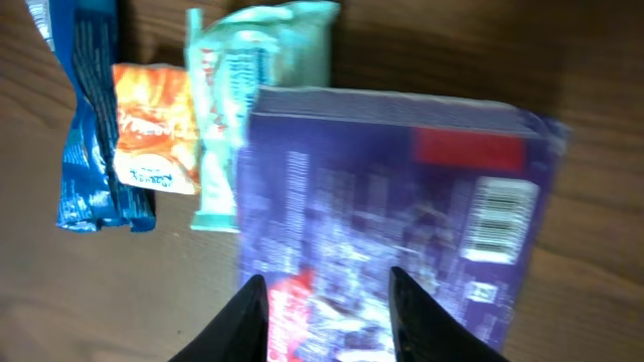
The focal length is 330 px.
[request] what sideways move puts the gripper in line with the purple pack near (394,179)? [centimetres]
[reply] Roughly 2.6cm right for the purple pack near (394,179).
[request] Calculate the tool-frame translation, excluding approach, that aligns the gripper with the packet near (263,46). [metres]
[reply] Move 0.026m left and 0.065m up.
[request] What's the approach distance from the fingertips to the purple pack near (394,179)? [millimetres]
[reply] About 31mm, forward only.
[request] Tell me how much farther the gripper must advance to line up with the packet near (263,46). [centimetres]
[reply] About 8.8cm.
